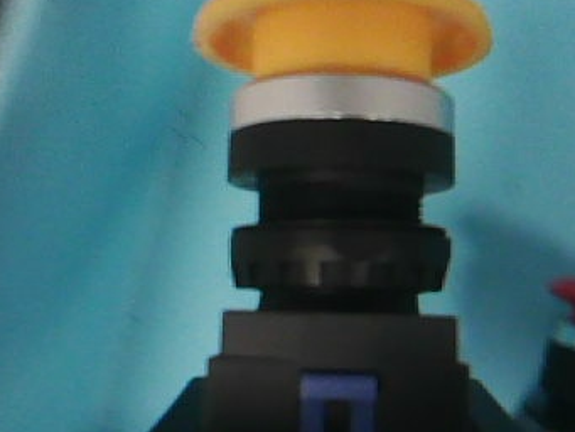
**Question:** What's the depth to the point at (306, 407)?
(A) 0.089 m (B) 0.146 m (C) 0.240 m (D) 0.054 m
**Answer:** A

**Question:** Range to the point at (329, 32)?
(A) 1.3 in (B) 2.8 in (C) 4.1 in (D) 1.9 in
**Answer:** C

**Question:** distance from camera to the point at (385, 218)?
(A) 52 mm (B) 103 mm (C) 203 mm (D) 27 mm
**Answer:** B

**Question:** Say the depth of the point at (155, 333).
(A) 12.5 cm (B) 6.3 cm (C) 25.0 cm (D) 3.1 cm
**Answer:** C

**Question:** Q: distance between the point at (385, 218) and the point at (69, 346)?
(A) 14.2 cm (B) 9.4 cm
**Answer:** A

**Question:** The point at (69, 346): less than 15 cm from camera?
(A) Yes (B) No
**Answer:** B

